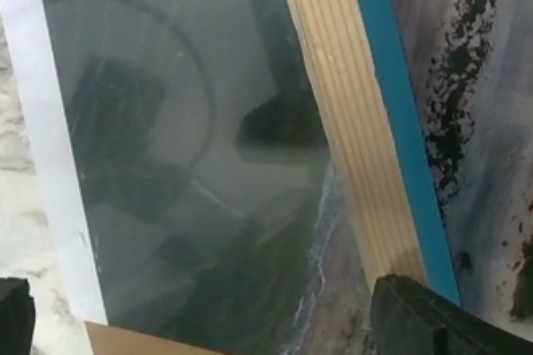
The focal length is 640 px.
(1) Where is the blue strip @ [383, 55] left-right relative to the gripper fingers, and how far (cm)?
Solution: 4.0 to the right
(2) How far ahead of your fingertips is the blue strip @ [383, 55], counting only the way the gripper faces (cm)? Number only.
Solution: 3.4
